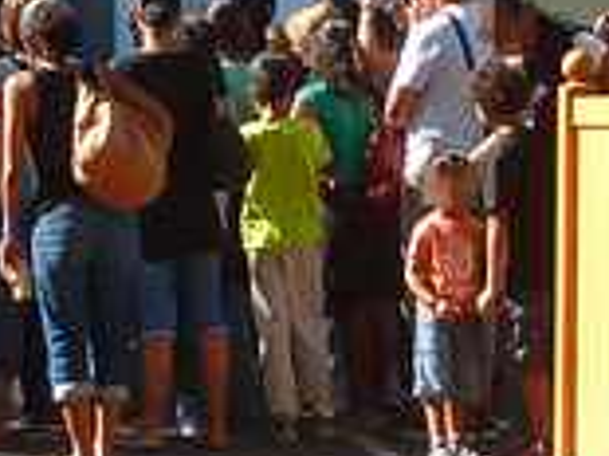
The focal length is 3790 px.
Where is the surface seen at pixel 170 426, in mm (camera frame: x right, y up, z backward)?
(-443, -657, -12559)

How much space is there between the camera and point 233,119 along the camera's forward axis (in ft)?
39.5

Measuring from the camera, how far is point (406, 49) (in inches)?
478

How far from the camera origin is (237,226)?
12552 mm

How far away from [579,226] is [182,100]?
2421mm

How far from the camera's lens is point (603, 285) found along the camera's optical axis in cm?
893

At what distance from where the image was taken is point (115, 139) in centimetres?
1093

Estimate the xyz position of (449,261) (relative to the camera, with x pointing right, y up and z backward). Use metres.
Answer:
(0.43, -0.10, -11.36)

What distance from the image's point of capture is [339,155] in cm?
1244

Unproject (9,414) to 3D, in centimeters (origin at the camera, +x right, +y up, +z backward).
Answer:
(-95, -60, -1223)

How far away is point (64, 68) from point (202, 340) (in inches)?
43.8

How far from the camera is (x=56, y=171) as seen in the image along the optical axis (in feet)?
36.7

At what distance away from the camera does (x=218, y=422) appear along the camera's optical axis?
12.0 metres

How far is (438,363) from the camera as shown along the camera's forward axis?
37.4 ft
